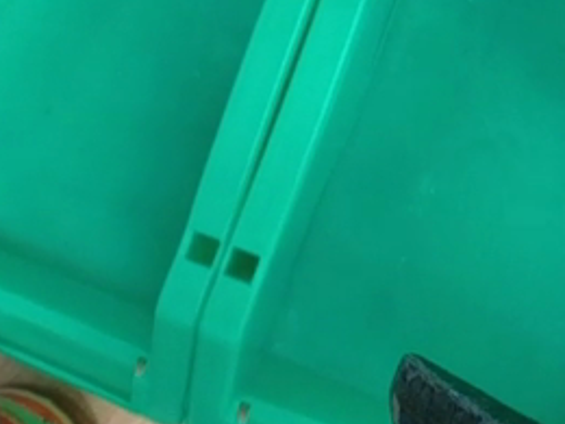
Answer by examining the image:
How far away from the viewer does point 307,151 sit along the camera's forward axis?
209mm

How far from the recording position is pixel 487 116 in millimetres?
280

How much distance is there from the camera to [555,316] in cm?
27.9

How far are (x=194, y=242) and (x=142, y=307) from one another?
78mm

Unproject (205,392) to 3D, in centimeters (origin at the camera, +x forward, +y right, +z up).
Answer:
(23.2, -2.0, -4.5)

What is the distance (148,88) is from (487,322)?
12.2cm

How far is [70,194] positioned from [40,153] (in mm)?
17

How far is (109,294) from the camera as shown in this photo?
0.288m

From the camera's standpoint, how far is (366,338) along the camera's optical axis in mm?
284

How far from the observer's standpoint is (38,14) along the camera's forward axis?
0.966ft

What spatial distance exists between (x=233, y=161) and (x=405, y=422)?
0.269 feet

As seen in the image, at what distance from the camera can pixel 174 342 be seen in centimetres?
22.0

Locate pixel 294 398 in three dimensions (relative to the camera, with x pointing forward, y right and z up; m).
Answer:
(0.255, 0.002, -0.051)

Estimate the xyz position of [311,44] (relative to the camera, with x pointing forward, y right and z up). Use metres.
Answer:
(0.209, 0.005, 0.036)

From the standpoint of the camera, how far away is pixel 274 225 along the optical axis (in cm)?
20.9

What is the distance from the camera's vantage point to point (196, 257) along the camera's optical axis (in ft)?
0.703
